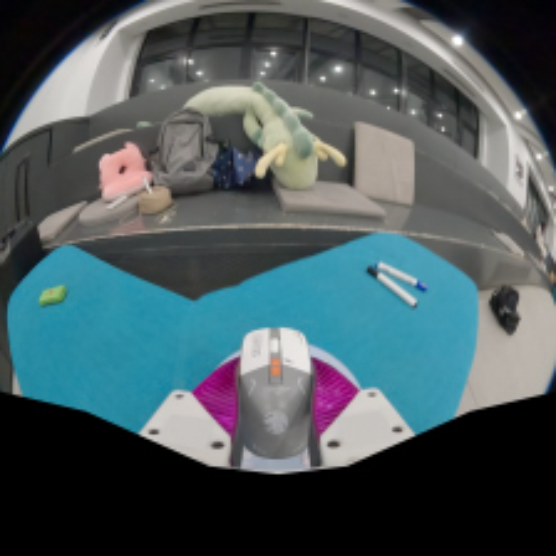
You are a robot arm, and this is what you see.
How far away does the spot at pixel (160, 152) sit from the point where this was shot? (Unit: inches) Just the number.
30.2
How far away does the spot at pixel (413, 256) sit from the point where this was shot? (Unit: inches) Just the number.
22.7
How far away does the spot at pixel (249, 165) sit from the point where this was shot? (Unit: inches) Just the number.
34.2
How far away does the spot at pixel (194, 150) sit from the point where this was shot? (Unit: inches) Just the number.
32.2
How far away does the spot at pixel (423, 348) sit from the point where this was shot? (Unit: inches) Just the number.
11.9
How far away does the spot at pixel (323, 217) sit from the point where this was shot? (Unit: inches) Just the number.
29.8
